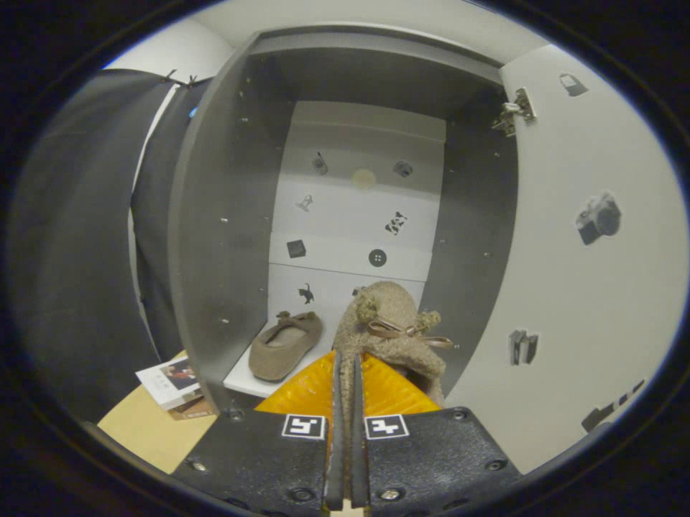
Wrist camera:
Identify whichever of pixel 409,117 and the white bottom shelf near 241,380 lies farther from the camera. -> Pixel 409,117 is deeper.
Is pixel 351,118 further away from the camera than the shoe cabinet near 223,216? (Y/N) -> Y
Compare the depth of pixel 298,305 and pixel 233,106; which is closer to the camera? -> Pixel 233,106.
